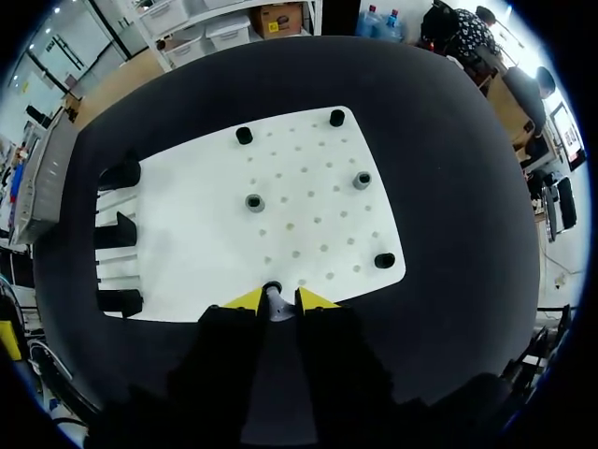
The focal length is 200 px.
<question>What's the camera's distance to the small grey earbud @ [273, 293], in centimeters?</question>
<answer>Approx. 10.4 centimeters.</answer>
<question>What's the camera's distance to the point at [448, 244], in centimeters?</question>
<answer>Approx. 13.4 centimeters.</answer>
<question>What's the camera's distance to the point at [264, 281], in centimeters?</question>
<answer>Approx. 13.2 centimeters.</answer>
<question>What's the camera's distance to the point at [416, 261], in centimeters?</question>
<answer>Approx. 13.3 centimeters.</answer>
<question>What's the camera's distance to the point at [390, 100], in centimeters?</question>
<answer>Approx. 16.7 centimeters.</answer>
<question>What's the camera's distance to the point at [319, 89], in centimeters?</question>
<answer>Approx. 17.1 centimeters.</answer>
